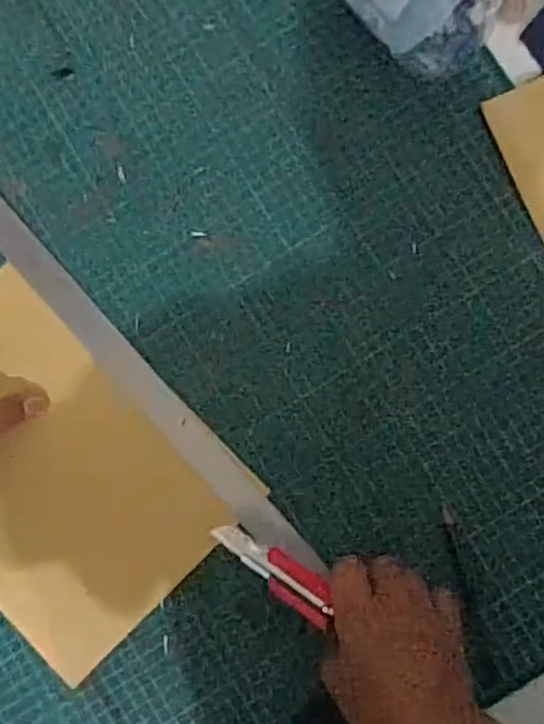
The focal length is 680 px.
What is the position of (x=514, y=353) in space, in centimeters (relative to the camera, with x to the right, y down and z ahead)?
(18.2, -0.5, 49.4)

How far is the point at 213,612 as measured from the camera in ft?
1.657

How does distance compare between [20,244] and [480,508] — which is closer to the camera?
[480,508]

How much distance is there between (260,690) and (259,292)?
296mm

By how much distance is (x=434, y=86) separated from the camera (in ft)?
1.664

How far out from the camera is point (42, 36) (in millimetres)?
553

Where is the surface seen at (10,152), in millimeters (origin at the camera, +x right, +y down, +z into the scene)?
(-203, -164, 552)

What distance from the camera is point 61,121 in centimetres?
54.8

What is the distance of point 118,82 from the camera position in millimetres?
544

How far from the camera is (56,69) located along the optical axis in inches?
21.63

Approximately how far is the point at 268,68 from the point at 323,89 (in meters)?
0.046

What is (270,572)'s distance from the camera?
462 millimetres

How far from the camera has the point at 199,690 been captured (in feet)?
1.647

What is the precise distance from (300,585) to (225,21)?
16.90 inches

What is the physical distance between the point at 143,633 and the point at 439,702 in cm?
22.7

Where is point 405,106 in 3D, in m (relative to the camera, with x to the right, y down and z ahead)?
(0.103, -0.193, 0.512)

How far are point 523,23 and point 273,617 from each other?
0.489 meters

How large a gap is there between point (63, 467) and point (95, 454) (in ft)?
0.088

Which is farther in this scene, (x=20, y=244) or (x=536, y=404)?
(x=20, y=244)

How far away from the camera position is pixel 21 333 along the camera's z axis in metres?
0.531
